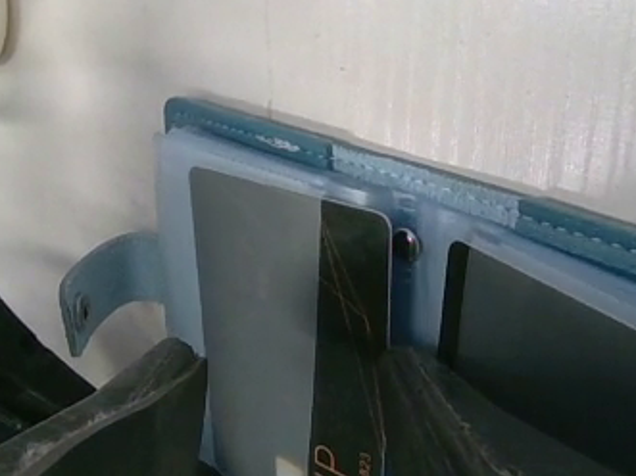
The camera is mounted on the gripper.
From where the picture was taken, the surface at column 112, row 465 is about 3.3 in away.
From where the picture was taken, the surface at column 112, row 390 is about 4.3 in away.
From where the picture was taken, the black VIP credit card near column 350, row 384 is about 6.0 in away.
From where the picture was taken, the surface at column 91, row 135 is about 9.2 in away.
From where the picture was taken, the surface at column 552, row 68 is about 4.7 in away.
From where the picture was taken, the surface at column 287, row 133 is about 6.3 in away.
